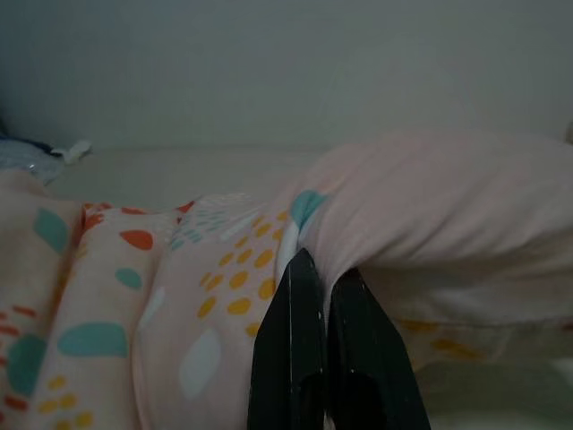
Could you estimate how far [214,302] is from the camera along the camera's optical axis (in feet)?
0.405

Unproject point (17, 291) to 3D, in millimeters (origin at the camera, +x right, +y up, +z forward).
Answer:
(-110, -34, 150)

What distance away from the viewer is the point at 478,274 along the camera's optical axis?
0.114m

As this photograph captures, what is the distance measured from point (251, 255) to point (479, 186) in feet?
0.265

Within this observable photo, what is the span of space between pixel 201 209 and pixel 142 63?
2.399ft

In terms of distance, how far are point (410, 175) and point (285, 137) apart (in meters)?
0.779

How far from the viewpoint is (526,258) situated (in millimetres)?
110

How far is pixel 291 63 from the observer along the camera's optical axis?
0.812 metres

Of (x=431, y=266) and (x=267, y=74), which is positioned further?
(x=267, y=74)

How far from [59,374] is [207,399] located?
58 millimetres

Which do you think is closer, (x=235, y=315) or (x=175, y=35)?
(x=235, y=315)

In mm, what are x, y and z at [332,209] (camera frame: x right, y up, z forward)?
(14, 0, 105)

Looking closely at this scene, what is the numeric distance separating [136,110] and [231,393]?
920mm

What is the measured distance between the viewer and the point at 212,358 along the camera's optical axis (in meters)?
0.104

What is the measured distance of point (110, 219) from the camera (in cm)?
22.8

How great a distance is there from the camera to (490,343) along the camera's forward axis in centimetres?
13.7

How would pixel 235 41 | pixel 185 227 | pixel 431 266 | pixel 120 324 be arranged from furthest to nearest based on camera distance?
pixel 235 41 → pixel 185 227 → pixel 120 324 → pixel 431 266

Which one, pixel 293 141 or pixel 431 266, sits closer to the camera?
pixel 431 266

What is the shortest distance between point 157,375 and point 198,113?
0.829m

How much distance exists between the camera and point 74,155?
2.961 feet

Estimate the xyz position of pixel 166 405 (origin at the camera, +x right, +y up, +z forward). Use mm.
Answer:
(-35, -59, 109)

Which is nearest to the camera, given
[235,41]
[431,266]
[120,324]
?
[431,266]

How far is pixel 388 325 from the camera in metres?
0.076
